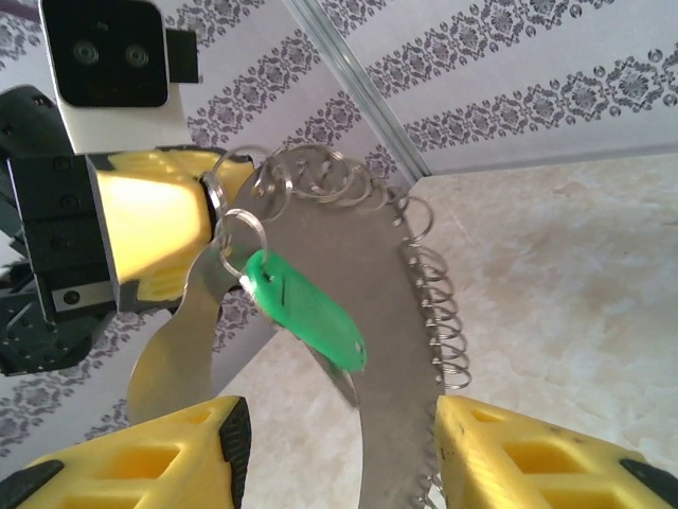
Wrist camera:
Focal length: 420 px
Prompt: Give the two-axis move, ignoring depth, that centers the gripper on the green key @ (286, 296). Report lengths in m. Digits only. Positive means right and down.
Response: (-0.013, -0.021)

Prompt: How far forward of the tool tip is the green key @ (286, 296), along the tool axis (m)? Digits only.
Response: 0.017

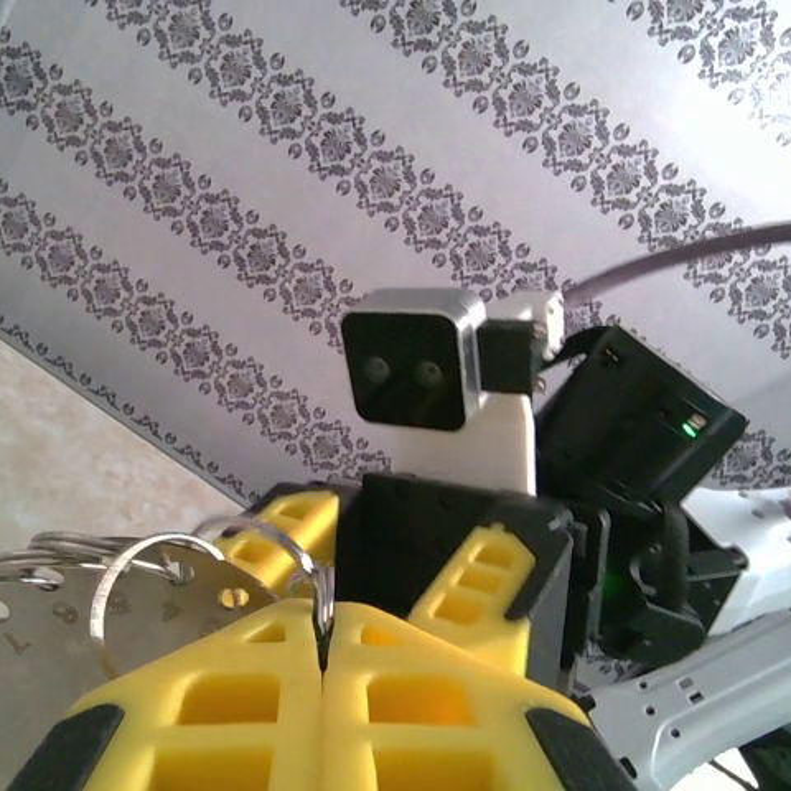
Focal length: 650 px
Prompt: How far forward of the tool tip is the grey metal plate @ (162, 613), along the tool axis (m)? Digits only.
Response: 0.011

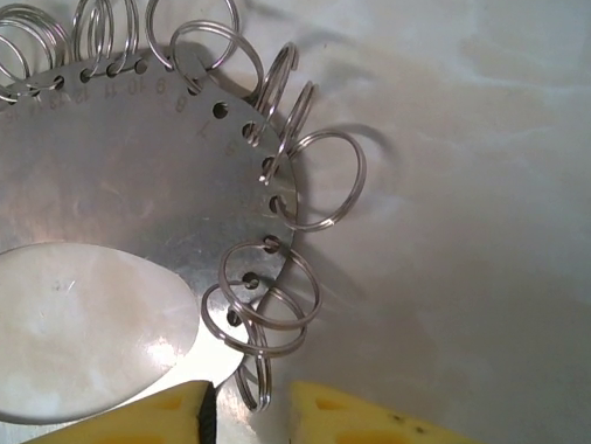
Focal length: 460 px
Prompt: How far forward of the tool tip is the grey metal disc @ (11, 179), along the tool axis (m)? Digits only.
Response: 0.067

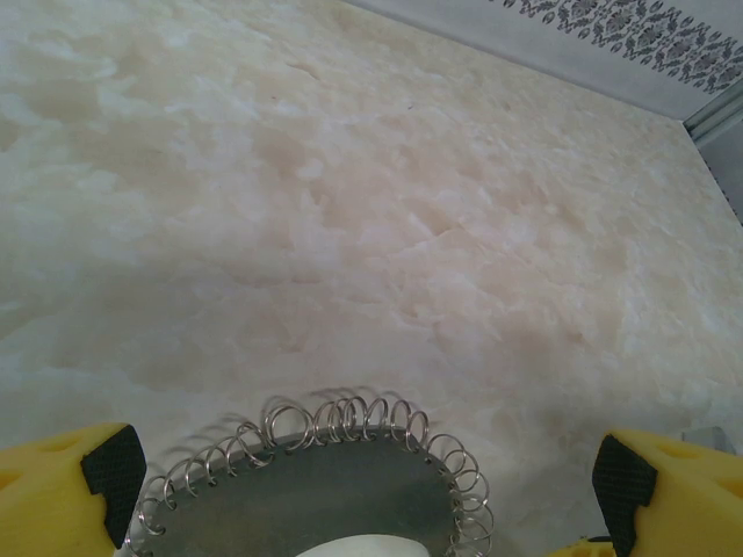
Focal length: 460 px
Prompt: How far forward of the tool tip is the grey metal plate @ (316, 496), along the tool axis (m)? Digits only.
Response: 0.089

